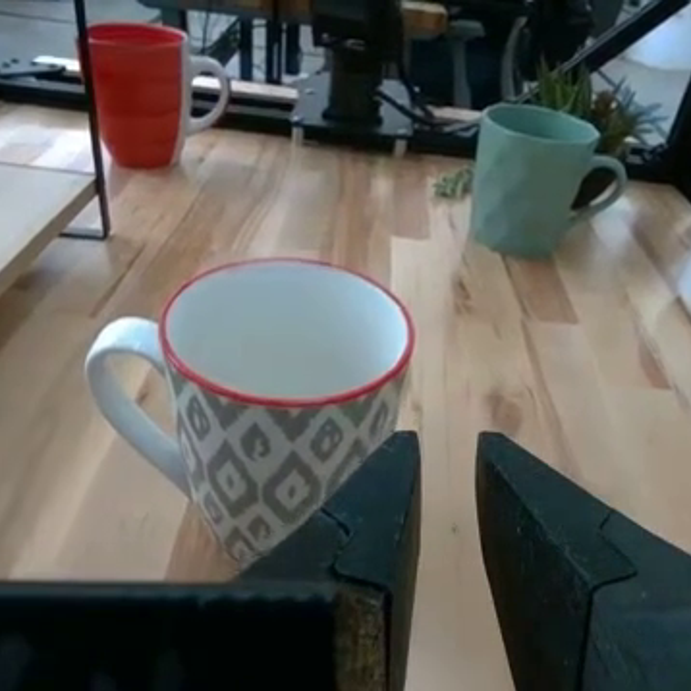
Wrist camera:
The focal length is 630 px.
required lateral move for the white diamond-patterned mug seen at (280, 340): Left
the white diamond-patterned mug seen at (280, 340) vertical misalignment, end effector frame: Down by 2.3 cm
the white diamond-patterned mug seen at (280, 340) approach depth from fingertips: 13.4 cm
